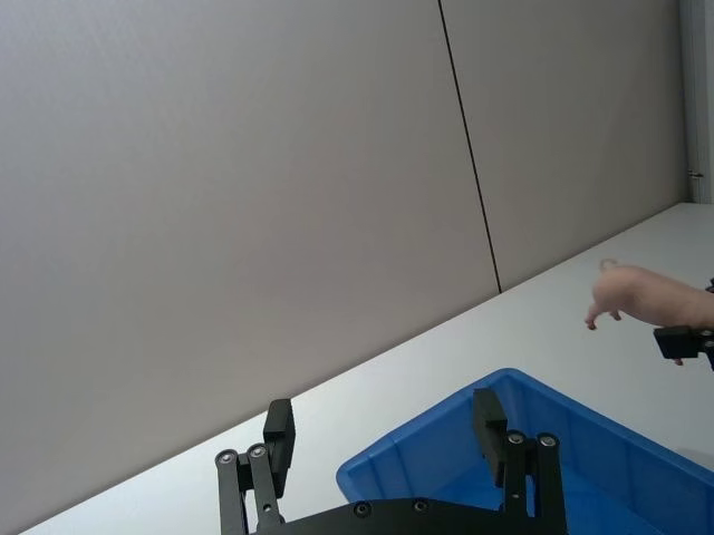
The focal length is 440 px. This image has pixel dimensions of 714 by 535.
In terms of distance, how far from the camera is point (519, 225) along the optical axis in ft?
2.193

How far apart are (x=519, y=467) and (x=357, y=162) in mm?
453

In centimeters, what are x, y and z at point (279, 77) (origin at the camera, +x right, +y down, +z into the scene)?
(-9.1, -21.0, 50.0)

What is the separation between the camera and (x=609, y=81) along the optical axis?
2.221ft

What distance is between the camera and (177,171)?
477 mm

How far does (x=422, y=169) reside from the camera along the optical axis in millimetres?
590

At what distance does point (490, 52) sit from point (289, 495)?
1.936 ft

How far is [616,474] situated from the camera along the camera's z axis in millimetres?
303

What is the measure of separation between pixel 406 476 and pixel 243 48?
1.503 feet

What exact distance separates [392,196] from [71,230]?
367 mm

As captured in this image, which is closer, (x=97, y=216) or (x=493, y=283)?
(x=97, y=216)

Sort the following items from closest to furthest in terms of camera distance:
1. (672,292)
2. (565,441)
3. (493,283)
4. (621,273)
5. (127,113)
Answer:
1. (672,292)
2. (621,273)
3. (565,441)
4. (127,113)
5. (493,283)

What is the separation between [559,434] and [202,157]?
43.8cm

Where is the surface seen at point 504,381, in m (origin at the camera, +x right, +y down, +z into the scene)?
(0.126, 0.104, 0.379)

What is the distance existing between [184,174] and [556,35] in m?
0.547

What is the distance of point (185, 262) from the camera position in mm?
496

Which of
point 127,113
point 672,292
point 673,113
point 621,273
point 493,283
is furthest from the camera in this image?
point 673,113

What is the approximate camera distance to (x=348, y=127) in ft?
1.775

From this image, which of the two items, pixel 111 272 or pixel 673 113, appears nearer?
pixel 111 272

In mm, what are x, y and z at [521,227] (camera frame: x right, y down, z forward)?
(249, -51, 671)

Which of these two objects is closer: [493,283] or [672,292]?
[672,292]

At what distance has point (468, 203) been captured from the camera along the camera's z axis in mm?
627

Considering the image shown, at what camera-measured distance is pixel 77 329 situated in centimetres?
46.4
